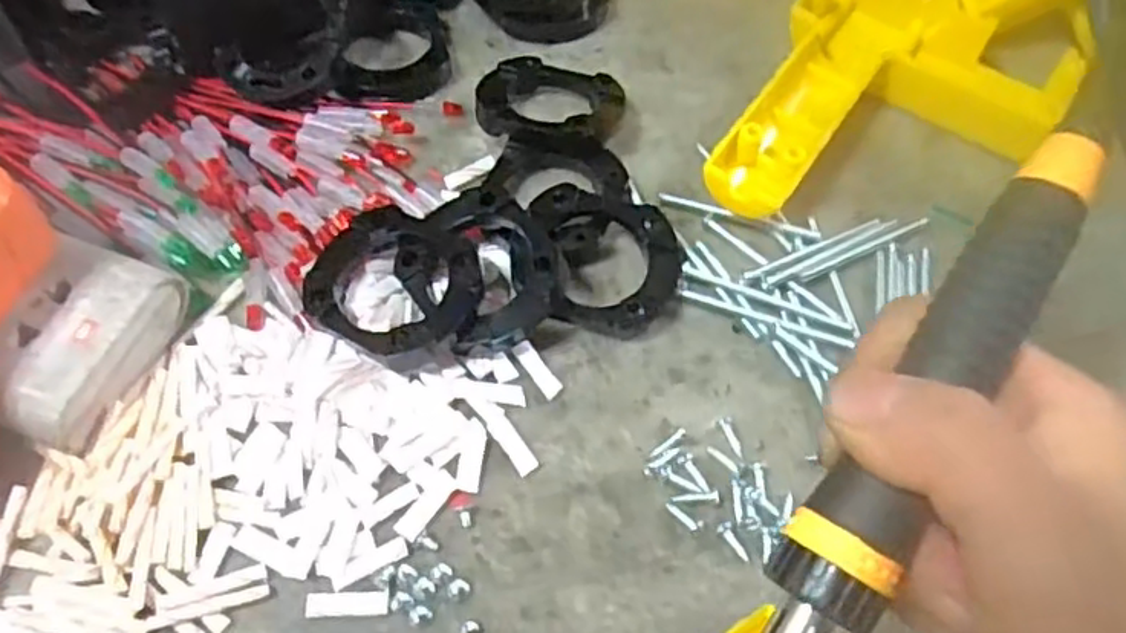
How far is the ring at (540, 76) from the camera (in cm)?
35.0
